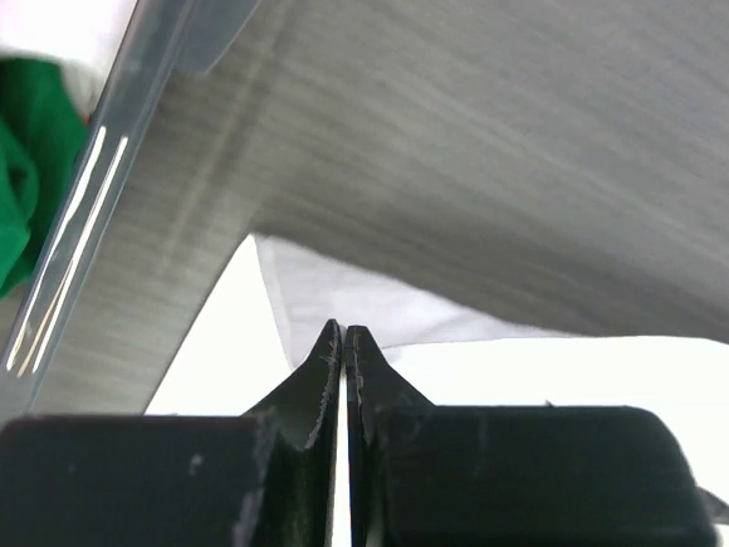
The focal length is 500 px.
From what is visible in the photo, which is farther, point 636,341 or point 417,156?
point 636,341

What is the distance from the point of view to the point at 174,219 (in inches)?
9.12

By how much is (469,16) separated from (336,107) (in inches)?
2.93

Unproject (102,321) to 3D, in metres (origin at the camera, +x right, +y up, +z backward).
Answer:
(-0.129, -0.024, -0.240)

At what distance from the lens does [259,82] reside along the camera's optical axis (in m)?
0.220

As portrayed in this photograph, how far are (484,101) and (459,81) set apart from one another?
0.64 inches

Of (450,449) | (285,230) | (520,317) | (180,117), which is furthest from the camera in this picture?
(520,317)

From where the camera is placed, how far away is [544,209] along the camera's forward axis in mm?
265

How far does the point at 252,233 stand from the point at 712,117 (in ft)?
0.828

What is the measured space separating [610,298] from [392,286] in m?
0.133

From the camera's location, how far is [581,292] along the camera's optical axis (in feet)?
0.939

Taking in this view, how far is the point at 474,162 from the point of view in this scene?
9.84 inches

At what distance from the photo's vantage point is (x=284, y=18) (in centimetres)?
21.4

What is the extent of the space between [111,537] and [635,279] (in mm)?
314

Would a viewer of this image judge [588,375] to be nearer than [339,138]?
No

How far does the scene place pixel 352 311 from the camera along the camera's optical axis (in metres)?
0.263

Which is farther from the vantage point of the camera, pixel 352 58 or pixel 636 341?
pixel 636 341

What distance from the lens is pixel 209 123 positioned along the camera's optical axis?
0.221 metres

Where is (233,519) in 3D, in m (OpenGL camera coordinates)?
(-0.008, -0.015, -0.029)

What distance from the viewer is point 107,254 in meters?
0.231

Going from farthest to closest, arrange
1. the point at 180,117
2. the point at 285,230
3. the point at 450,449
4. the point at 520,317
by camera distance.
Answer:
the point at 520,317
the point at 285,230
the point at 180,117
the point at 450,449

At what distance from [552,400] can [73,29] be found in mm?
299

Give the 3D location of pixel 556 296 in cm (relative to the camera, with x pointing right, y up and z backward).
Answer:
(11.0, -1.3, -28.4)
